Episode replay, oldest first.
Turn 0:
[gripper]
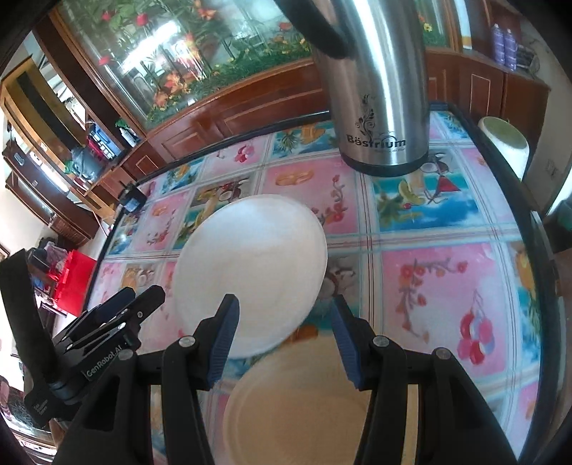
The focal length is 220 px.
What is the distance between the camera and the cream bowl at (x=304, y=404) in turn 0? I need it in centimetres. 14.5
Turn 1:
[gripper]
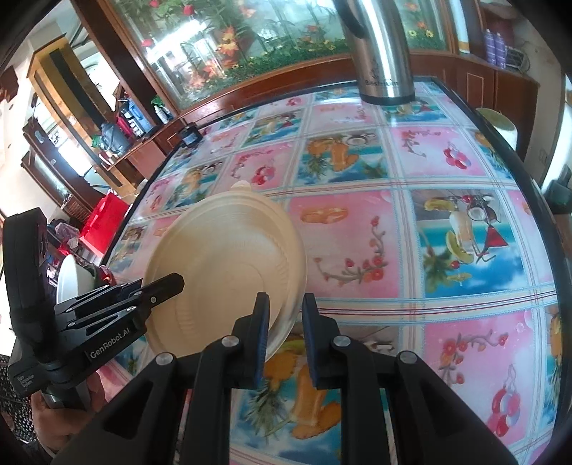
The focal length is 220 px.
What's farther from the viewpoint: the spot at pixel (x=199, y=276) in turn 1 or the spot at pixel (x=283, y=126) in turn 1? spot at pixel (x=283, y=126) in turn 1
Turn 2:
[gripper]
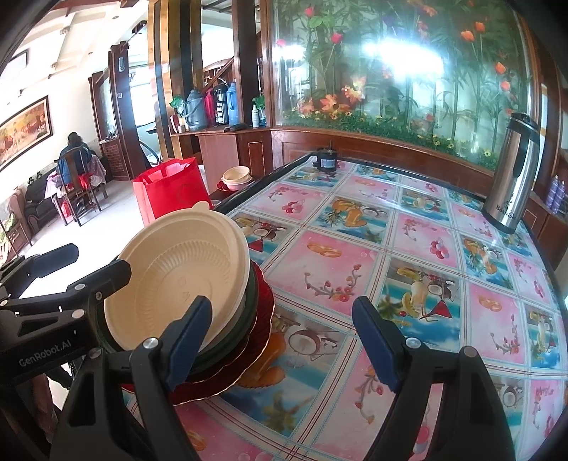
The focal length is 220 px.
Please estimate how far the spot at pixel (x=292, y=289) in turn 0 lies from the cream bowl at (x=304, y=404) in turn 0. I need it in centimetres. 10.6
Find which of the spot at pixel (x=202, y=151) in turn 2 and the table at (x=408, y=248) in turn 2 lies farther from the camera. spot at pixel (x=202, y=151) in turn 2
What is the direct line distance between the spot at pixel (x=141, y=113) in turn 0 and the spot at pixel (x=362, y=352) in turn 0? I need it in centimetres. 151.9
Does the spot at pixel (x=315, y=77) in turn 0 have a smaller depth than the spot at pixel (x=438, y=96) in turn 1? No.
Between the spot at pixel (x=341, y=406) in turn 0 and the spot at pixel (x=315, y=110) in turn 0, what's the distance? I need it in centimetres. 108.3
